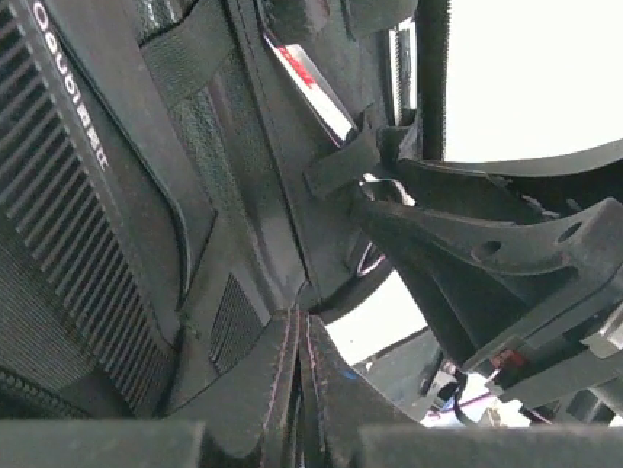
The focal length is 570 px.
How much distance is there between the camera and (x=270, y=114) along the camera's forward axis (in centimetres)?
18.2

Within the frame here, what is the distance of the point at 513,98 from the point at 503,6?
78 mm

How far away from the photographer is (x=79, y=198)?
0.390 ft

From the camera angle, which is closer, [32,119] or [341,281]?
[32,119]

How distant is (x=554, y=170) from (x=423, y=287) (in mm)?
66

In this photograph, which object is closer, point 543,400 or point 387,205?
point 543,400

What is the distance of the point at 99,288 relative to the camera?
0.420 ft

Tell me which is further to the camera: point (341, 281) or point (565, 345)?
point (341, 281)

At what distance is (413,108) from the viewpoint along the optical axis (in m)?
0.24

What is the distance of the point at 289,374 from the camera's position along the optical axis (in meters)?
0.10

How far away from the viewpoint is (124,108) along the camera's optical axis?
0.13m

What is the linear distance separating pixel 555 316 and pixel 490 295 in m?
0.05

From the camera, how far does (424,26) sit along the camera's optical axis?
0.722 feet

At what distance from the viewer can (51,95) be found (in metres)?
0.11

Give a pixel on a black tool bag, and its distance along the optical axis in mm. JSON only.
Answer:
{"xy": [12, 150], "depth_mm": 103}

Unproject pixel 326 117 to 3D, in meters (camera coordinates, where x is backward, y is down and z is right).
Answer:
(-0.200, -0.040, 0.005)

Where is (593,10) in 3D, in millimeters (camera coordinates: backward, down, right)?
(-389, -150, 190)

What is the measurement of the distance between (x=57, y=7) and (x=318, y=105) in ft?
0.33
